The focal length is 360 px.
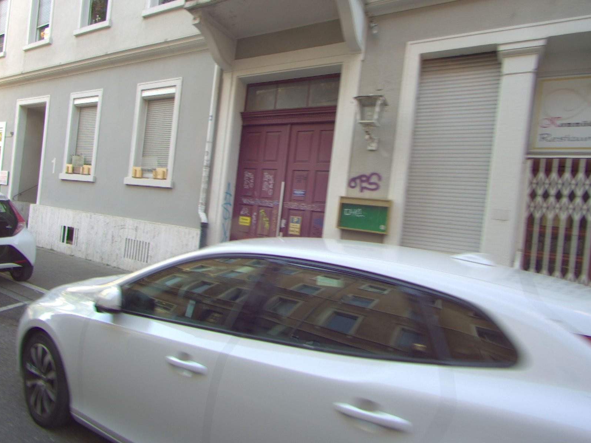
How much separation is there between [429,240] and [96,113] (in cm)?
786

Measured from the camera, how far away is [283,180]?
6.32 m

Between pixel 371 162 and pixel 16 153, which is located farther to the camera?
pixel 16 153

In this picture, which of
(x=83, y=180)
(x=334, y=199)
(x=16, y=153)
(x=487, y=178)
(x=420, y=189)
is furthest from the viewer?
(x=16, y=153)

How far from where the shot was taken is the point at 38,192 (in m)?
11.1

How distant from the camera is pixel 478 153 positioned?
15.7 feet

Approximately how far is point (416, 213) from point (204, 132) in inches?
161

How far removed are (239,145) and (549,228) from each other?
198 inches

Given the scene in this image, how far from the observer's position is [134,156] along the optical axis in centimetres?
782

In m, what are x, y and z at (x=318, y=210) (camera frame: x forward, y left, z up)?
(5.97, -0.37, 0.17)

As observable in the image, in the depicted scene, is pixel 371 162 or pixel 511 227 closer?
pixel 511 227

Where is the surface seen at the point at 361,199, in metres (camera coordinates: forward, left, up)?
(5.12, -0.91, 0.30)

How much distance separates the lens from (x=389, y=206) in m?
5.01

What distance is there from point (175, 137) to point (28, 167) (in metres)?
6.69

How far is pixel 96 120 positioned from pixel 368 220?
7006mm

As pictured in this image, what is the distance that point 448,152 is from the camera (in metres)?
4.96

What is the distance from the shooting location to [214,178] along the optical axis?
21.7 ft

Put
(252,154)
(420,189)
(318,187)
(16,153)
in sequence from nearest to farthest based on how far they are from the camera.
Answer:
(420,189) → (318,187) → (252,154) → (16,153)

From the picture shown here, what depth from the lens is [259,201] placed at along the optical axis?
6545 millimetres

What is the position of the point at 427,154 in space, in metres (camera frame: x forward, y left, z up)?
(5.08, -1.79, 0.88)

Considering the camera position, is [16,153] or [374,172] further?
[16,153]

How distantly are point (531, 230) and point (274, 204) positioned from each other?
3887 mm

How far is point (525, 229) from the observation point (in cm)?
454
